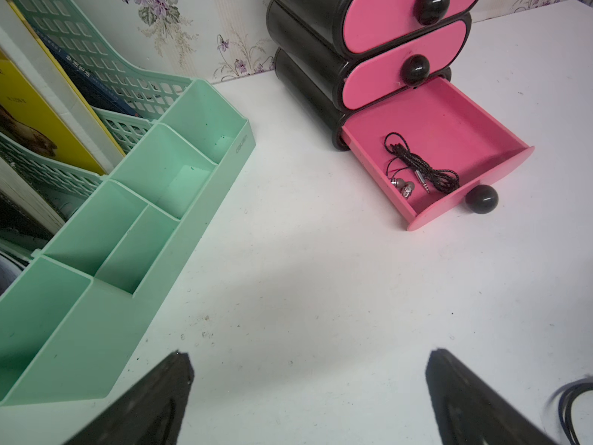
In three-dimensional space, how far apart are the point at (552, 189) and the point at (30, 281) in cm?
53.7cm
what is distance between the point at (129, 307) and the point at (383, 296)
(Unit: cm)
24.2cm
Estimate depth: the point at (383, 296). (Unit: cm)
25.5cm
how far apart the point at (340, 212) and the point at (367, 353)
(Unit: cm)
14.8cm
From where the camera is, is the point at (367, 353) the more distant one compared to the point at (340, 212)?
no
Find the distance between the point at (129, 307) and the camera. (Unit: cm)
24.0cm
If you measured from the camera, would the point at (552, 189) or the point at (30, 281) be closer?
the point at (30, 281)
